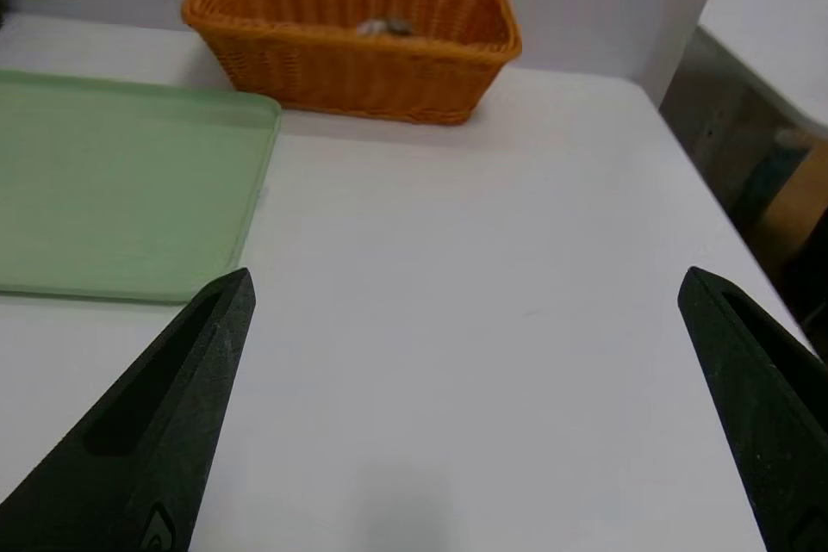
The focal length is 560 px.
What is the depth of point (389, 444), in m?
0.30
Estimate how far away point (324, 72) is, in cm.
48.3
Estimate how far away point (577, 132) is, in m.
0.56
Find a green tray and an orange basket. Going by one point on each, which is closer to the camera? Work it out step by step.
Green tray: pixel (57, 184), depth ≈ 41.0 cm
Orange basket: pixel (291, 49), depth ≈ 46.3 cm
Comparison: 41.0 < 46.3
Closer: green tray
